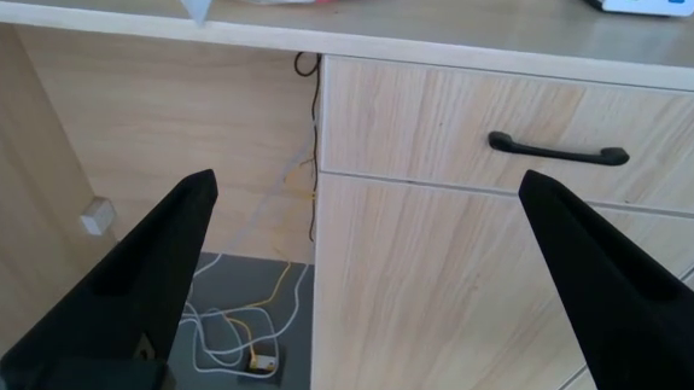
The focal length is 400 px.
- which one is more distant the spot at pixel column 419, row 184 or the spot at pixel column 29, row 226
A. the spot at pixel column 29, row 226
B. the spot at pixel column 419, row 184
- A.
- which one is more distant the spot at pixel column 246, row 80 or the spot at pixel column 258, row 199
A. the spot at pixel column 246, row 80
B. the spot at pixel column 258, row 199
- B.
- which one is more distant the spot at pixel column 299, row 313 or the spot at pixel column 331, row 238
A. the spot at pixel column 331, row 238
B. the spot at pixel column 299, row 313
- B.
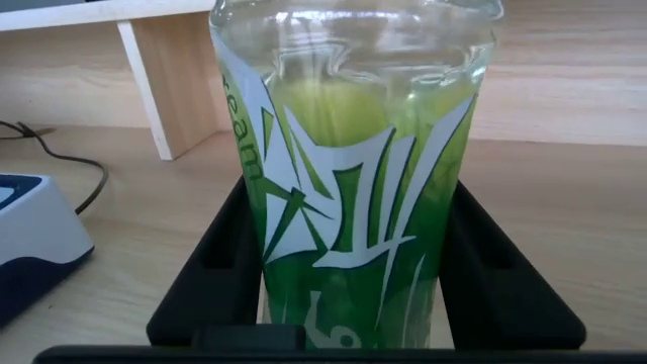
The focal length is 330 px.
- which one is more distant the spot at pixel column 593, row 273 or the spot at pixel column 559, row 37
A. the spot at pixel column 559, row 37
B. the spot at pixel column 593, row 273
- A.
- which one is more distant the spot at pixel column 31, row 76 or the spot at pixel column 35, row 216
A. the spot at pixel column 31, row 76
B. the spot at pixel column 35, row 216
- A.
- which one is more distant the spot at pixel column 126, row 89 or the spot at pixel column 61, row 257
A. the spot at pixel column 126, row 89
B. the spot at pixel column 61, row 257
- A.
